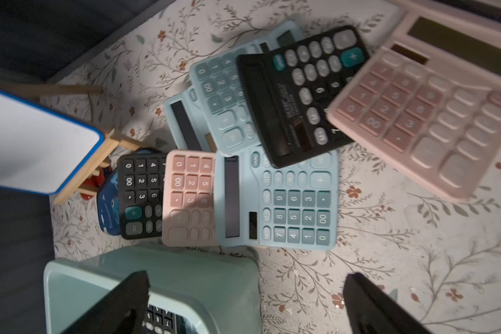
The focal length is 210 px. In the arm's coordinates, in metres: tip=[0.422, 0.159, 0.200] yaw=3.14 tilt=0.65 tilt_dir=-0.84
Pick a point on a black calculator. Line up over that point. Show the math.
Black calculator: at (293, 78)
Where the gripper would land: (314, 210)
Error right in the image ≈ -0.017 m
Error up in the image ≈ 0.138 m
Image right, in the arm's axes = (cos(yaw), sin(yaw)) = (cos(3.14), sin(3.14)) = (-1.000, 0.002)
Image up, in the arm's axes = (-sin(yaw), cos(yaw)) = (-0.002, -1.000)
Move = error right · image right + error up · image up = -0.017 · (-1.000, 0.002) + 0.138 · (-0.002, -1.000) = (0.017, -0.138) m
New position = tip + move = (0.422, 0.159) + (0.017, -0.138) = (0.439, 0.021) m
Length of the move = √(0.017² + (-0.138)²) = 0.139 m
Already lined up (within 0.02 m)? 0.139 ≥ 0.02, so no
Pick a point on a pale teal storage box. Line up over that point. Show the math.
Pale teal storage box: at (205, 286)
Where the gripper would land: (314, 210)
Error right in the image ≈ -0.094 m
Error up in the image ≈ -0.066 m
Image right, in the arm's axes = (cos(yaw), sin(yaw)) = (cos(3.14), sin(3.14)) = (-1.000, 0.002)
Image up, in the arm's axes = (-sin(yaw), cos(yaw)) = (-0.002, -1.000)
Move = error right · image right + error up · image up = -0.094 · (-1.000, 0.002) + (-0.066) · (-0.002, -1.000) = (0.094, 0.066) m
New position = tip + move = (0.422, 0.159) + (0.094, 0.066) = (0.516, 0.225) m
Length of the move = √(0.094² + 0.066²) = 0.115 m
Already lined up (within 0.02 m)? 0.115 ≥ 0.02, so no
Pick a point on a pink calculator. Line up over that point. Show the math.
Pink calculator: at (188, 201)
Where the gripper would land: (314, 210)
Error right in the image ≈ -0.148 m
Error up in the image ≈ 0.006 m
Image right, in the arm's axes = (cos(yaw), sin(yaw)) = (cos(3.14), sin(3.14)) = (-1.000, 0.002)
Image up, in the arm's axes = (-sin(yaw), cos(yaw)) = (-0.002, -1.000)
Move = error right · image right + error up · image up = -0.148 · (-1.000, 0.002) + 0.006 · (-0.002, -1.000) = (0.148, -0.006) m
New position = tip + move = (0.422, 0.159) + (0.148, -0.006) = (0.570, 0.153) m
Length of the move = √(0.148² + (-0.006)²) = 0.148 m
Already lined up (within 0.02 m)? 0.148 ≥ 0.02, so no
